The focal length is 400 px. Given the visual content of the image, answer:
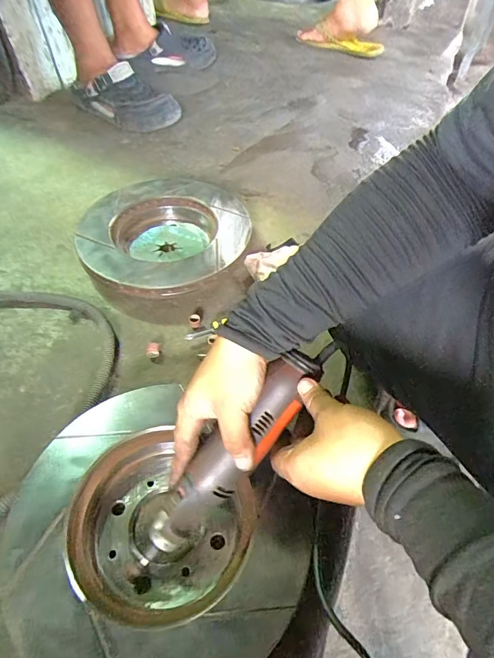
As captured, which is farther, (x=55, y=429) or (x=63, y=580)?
(x=55, y=429)

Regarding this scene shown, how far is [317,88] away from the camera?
1053 millimetres

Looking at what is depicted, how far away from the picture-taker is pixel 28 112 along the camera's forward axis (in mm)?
911

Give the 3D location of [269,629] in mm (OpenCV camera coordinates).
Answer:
(17, 225, 301)

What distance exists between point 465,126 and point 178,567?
1.348 feet

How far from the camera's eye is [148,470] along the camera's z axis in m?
0.410

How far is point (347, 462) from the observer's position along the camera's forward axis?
25.3 centimetres

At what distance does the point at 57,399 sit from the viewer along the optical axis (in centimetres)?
46.5

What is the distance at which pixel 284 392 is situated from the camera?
12.94 inches

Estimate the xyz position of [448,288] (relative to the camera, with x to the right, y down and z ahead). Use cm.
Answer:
(16.9, -3.4, 33.7)

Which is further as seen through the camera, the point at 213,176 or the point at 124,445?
the point at 213,176

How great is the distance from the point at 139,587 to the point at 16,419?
23.0 cm

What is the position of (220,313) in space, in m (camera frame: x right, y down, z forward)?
(-0.037, -0.021, 0.560)

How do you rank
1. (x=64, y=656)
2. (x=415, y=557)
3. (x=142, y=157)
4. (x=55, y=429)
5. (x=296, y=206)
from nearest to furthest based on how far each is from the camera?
(x=415, y=557) < (x=64, y=656) < (x=55, y=429) < (x=296, y=206) < (x=142, y=157)

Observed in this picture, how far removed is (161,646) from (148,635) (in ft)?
0.040

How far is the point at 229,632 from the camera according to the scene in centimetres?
29.8

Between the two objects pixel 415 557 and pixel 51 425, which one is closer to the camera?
pixel 415 557

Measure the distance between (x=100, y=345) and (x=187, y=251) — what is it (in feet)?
0.674

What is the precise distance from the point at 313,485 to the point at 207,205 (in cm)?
49.5

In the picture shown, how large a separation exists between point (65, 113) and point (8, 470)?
2.732 ft

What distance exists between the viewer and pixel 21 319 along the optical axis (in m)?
0.542

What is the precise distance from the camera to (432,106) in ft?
3.248

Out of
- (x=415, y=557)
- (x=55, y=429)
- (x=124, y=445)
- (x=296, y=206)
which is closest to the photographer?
(x=415, y=557)
